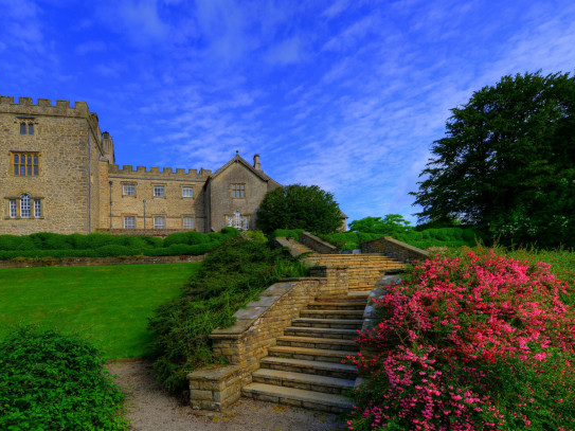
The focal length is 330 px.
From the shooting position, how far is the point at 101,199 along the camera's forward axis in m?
31.2

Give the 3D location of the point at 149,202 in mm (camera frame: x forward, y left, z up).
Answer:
(33976, 14420, 1322)

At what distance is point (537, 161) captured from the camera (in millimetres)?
21654

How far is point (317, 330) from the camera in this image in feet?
22.5

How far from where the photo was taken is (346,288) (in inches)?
358

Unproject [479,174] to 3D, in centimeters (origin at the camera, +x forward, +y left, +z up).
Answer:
(2597, -1521, 327)

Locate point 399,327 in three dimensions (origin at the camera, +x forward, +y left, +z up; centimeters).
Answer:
(449, -154, -154)

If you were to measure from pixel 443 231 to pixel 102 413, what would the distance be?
2160 centimetres

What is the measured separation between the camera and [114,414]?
15.9 feet

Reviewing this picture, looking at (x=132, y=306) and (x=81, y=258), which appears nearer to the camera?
(x=132, y=306)

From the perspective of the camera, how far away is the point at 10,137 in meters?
25.4

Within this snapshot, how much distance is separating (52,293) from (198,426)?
29.1 ft

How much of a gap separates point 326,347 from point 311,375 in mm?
726

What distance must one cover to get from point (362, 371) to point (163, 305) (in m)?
5.27

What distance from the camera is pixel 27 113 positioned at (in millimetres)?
25815

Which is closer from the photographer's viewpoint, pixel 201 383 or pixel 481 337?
pixel 481 337

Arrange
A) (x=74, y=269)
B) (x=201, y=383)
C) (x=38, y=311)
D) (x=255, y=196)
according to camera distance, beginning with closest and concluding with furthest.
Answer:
(x=201, y=383) < (x=38, y=311) < (x=74, y=269) < (x=255, y=196)

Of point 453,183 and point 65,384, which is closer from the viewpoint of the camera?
point 65,384

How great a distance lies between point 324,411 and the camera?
5.04 meters

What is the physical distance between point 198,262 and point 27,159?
1978cm

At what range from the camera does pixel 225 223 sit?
3307 cm

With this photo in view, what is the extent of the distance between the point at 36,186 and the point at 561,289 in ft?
106

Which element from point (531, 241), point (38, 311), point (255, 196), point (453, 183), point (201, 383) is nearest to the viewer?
point (201, 383)
